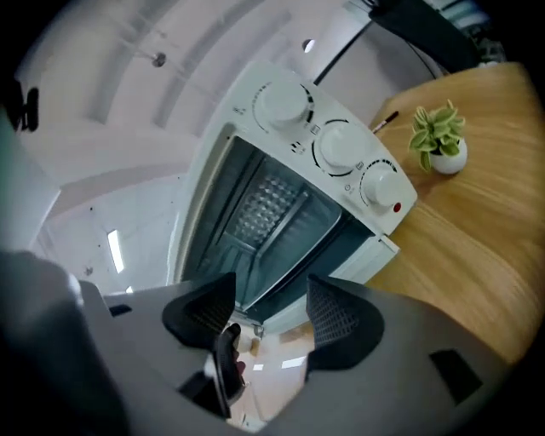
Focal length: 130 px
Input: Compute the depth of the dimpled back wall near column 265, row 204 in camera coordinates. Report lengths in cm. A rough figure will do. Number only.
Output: 39
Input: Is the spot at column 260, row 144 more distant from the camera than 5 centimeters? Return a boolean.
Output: true
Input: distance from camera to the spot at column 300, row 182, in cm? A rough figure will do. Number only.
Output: 36
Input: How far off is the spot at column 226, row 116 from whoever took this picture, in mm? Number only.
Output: 95
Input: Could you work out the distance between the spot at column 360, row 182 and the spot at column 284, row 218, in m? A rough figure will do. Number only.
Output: 0.29
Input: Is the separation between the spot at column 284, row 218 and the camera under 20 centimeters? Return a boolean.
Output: false
